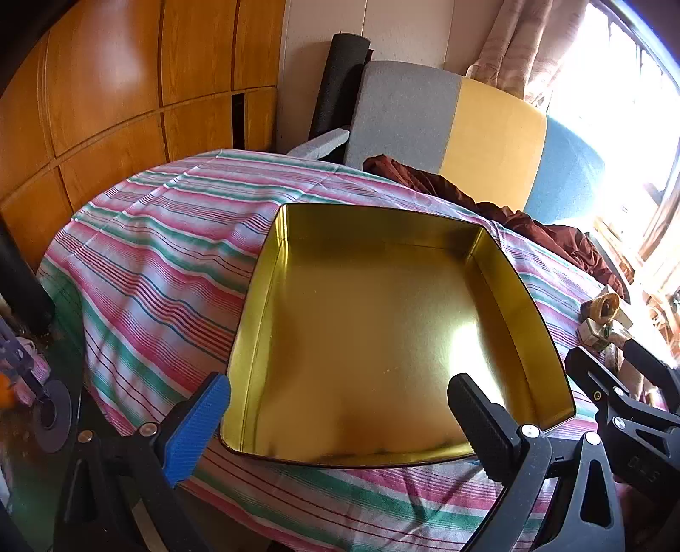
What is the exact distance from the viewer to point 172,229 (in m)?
0.34

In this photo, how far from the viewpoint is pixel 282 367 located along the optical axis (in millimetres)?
214

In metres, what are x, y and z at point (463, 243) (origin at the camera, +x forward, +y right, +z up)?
(0.340, 0.180, 0.074)

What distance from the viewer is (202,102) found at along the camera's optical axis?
66.9 centimetres

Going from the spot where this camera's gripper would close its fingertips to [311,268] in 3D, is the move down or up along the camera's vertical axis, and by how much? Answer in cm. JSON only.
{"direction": "up", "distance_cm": 6.6}

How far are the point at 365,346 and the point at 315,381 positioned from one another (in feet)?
0.19

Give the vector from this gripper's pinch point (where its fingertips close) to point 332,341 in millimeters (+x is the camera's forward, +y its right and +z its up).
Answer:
(106, -5, -7)

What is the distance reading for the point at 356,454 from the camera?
169 millimetres

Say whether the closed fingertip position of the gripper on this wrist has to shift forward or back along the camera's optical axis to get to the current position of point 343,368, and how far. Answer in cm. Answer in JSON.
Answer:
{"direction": "forward", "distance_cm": 8.9}

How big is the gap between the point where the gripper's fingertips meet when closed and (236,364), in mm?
84

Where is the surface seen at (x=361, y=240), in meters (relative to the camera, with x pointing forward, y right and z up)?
(0.345, 0.031, 0.074)

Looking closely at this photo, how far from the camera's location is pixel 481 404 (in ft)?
0.26

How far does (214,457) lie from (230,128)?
1.18 m

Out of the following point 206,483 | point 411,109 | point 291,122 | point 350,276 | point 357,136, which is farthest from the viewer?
point 291,122

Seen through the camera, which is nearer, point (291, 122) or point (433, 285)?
point (433, 285)

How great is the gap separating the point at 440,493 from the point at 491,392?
11.0 cm

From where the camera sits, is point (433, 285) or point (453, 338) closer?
point (453, 338)

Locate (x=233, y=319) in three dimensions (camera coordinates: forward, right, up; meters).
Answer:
(0.241, -0.102, -0.024)

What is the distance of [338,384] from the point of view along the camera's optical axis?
20.9 centimetres

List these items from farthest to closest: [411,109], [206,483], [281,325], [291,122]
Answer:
[291,122]
[411,109]
[281,325]
[206,483]

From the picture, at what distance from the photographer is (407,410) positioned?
0.20 meters

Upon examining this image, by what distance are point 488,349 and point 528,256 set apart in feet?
0.92

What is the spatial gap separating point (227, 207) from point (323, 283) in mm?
237

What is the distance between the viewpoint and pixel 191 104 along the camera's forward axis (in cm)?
62.9

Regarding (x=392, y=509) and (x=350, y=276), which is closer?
(x=392, y=509)

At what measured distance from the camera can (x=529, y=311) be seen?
22.4 centimetres

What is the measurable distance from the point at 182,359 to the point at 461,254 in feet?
1.22
